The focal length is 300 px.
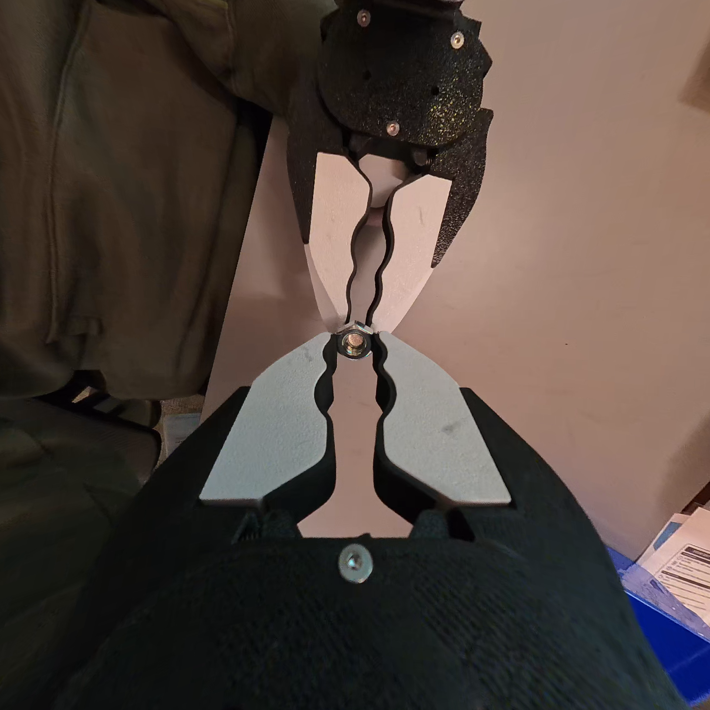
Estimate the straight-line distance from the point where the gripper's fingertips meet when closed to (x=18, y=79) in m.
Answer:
0.22

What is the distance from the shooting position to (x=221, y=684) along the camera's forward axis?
0.04 metres

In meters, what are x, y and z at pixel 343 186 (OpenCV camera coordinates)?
(-0.005, -0.080, 0.141)

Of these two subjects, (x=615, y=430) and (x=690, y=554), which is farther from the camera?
(x=690, y=554)

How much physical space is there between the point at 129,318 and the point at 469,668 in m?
0.30

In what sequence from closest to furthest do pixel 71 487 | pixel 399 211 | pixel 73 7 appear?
pixel 399 211 < pixel 73 7 < pixel 71 487

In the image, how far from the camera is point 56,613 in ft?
0.42

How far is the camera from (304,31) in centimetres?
17.0

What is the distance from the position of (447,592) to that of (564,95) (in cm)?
33.5

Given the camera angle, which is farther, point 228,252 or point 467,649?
point 228,252

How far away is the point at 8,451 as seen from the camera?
0.18 metres

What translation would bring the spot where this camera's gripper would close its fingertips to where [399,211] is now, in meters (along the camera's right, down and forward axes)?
(0.021, -0.061, -0.001)

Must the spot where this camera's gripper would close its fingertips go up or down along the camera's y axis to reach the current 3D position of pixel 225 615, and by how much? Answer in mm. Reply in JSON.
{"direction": "down", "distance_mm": 46}

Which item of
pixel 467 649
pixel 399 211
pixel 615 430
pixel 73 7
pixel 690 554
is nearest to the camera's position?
pixel 467 649

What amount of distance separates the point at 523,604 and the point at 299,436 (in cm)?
5.4

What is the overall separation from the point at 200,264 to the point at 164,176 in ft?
0.21

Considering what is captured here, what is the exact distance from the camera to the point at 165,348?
0.902ft

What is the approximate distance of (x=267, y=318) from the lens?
28.4 cm

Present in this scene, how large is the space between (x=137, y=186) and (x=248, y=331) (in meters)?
0.13

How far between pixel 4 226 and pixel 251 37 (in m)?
0.19

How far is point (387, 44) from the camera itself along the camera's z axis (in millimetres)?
126

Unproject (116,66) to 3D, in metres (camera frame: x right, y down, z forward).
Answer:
(-0.151, -0.183, 0.189)

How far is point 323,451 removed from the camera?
0.07m

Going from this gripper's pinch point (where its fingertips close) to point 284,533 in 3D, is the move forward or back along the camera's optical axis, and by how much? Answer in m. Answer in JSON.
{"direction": "back", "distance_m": 0.088}

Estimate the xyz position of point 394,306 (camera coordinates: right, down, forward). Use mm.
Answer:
(20, -25, 153)

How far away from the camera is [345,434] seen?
0.33 meters

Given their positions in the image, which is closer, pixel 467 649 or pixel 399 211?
pixel 467 649
